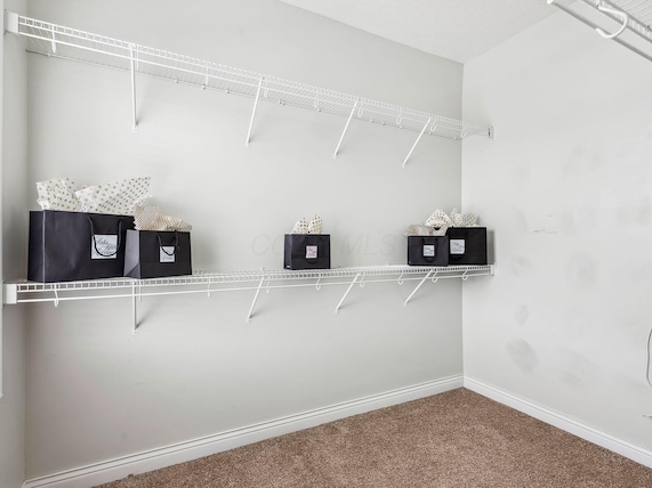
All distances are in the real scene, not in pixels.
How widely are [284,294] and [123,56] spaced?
1371 mm

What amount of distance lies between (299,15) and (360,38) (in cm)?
43

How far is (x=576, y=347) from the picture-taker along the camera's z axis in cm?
208

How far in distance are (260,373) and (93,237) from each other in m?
1.12

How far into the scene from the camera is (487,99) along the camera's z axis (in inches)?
101

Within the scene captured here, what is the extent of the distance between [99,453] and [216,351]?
2.15 feet

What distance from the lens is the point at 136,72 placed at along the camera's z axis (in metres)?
1.70

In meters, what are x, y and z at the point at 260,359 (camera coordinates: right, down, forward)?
(-0.36, 0.65, 2.01)

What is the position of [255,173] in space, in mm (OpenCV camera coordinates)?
(-391, -388, 1982)

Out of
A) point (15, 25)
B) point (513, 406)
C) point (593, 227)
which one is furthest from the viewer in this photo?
point (513, 406)

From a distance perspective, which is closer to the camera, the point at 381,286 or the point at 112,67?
the point at 112,67

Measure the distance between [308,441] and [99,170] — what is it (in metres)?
1.76

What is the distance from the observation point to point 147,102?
1727 millimetres

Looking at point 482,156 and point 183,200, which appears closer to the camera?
point 183,200

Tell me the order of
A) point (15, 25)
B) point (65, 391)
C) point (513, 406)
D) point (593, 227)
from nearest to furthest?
1. point (15, 25)
2. point (65, 391)
3. point (593, 227)
4. point (513, 406)

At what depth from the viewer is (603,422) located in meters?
1.97

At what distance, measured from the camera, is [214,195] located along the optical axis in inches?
73.8

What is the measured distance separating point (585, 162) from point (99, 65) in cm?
254

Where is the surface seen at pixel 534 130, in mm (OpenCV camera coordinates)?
(1317, -717, 2278)

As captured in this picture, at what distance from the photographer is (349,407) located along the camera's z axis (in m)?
2.28

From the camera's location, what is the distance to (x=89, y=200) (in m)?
1.43

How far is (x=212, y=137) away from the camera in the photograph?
1.87 m

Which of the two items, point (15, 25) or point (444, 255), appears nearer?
point (15, 25)
